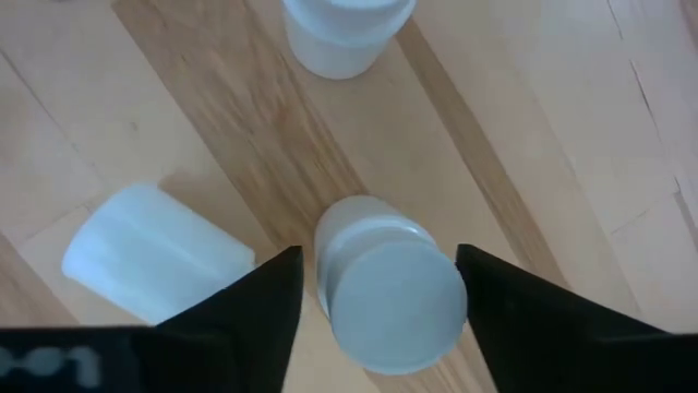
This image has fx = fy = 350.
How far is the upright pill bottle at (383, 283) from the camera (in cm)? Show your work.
Real size ≈ 3.3 cm
Edge pixels: (325, 313), (443, 254)
Apparent size = sqrt((443 - 325)^2 + (313 - 254)^2) = 132 px
Distance from the camera = focal length * real size / apparent size = 350 * 3.3 / 132 = 8.8 cm
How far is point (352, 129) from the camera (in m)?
0.151
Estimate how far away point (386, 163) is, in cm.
15.4
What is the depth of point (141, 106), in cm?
13.9
